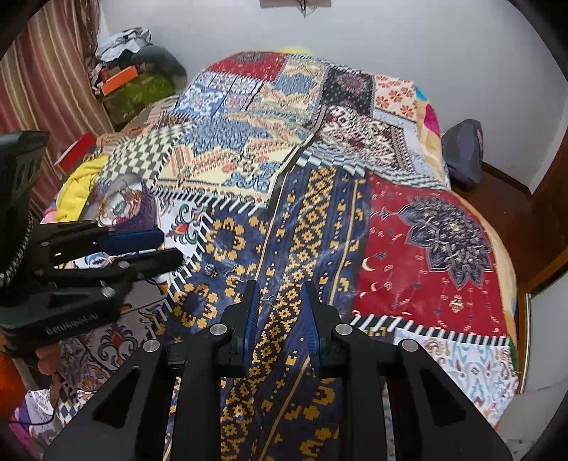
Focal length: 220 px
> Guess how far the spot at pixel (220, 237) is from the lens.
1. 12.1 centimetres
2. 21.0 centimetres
2. 21.0 centimetres
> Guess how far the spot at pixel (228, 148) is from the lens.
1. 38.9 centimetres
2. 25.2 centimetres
2. 25.2 centimetres
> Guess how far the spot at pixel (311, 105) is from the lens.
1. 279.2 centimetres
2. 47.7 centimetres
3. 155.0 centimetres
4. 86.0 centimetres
2. 47.7 centimetres
